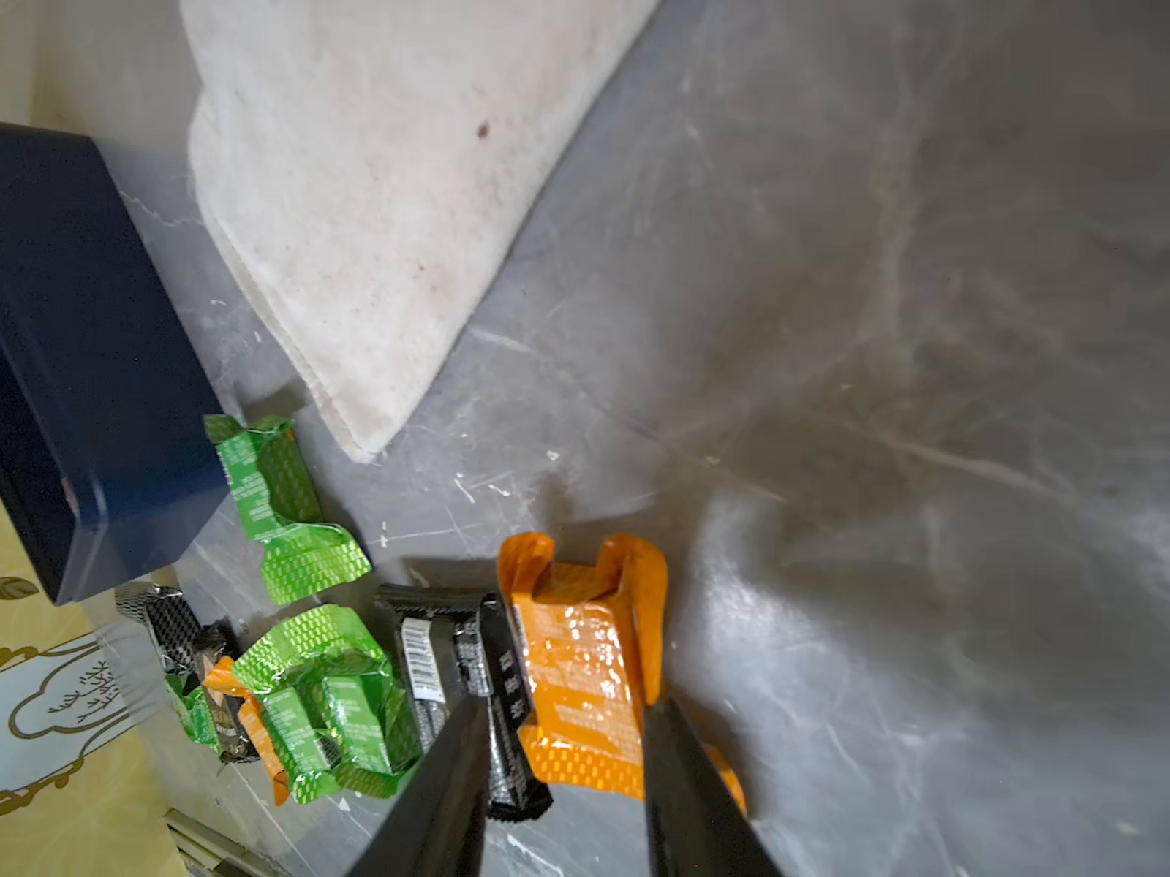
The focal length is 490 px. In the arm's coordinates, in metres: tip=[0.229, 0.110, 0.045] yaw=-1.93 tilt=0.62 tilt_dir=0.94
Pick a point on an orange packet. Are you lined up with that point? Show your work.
Orange packet: at (584, 668)
Where the gripper would land, going straight down: (614, 651)
Error right in the image ≈ -0.008 m
Error up in the image ≈ -0.008 m
Image right, in the arm's axes = (cos(yaw), sin(yaw)) = (cos(-1.93), sin(-1.93)) = (-0.352, -0.936)
Image up, in the arm's axes = (-sin(yaw), cos(yaw)) = (0.936, -0.352)
Move = error right × image right + error up × image up = -0.008 × (-0.352, -0.936) + (-0.008) × (0.936, -0.352) = (-0.005, 0.010) m
Goal = tip + move = (0.229, 0.110) + (-0.005, 0.010) = (0.224, 0.120) m
Distance to move = √((-0.005)² + 0.010²) = 0.011 m
Lined up (within 0.02 m)? 0.011 < 0.02, so yes
